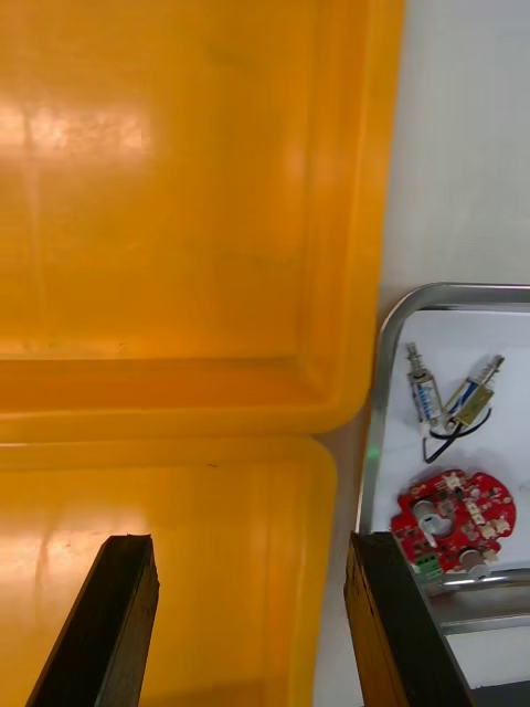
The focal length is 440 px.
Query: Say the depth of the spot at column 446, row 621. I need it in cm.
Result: In this image, the depth of the spot at column 446, row 621 is roughly 31.5 cm.
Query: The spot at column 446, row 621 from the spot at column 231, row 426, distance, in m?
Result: Taking depth into account, the spot at column 446, row 621 and the spot at column 231, row 426 are 0.248 m apart.
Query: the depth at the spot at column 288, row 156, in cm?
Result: The spot at column 288, row 156 lies at roughly 24.6 cm from the camera.
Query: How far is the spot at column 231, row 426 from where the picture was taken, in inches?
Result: The camera sees the spot at column 231, row 426 at a depth of 8.3 in.
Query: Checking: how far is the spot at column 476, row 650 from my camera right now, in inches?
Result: The distance between the lens and the spot at column 476, row 650 is 14.6 in.
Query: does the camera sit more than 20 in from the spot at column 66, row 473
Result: No
